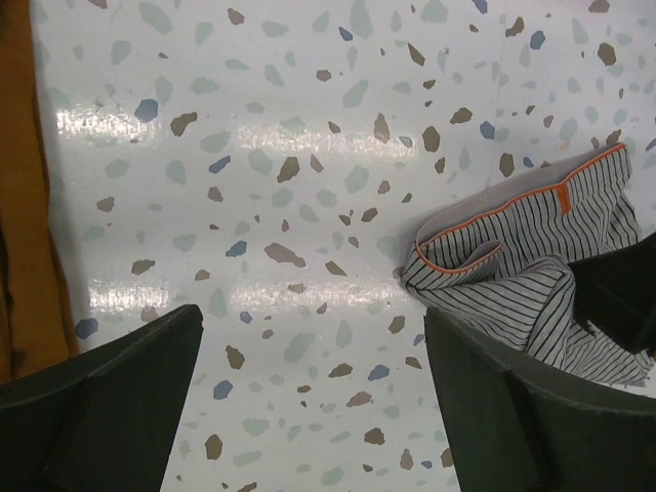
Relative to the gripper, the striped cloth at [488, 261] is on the right.
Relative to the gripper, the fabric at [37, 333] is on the left.
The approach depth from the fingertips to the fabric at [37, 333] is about 3.5 centimetres.
